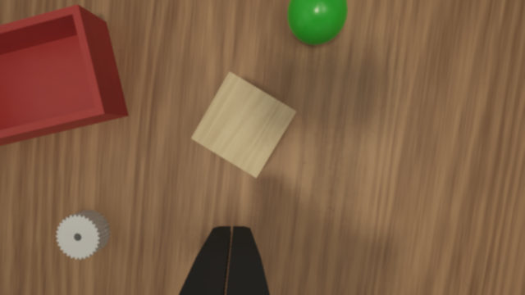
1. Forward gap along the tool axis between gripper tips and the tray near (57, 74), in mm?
About 157 mm.
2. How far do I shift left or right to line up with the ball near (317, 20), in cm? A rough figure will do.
Right by 5 cm.
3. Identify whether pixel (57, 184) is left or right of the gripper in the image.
Left.
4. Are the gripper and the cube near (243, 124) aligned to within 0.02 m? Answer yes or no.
Yes.
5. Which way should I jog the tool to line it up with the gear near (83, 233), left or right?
Left.
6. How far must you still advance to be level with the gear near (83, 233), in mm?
About 85 mm.
